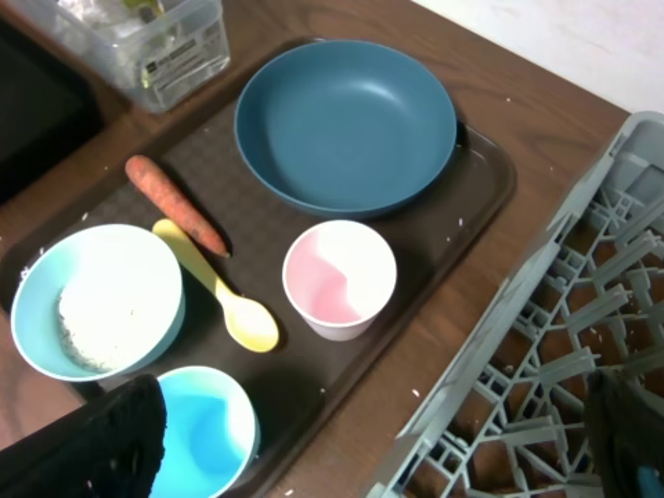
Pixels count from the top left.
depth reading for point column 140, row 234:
35.8 cm
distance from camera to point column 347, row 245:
33.0 cm
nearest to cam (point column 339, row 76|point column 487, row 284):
point column 487, row 284
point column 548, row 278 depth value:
37.2 cm
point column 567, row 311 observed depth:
35.7 cm
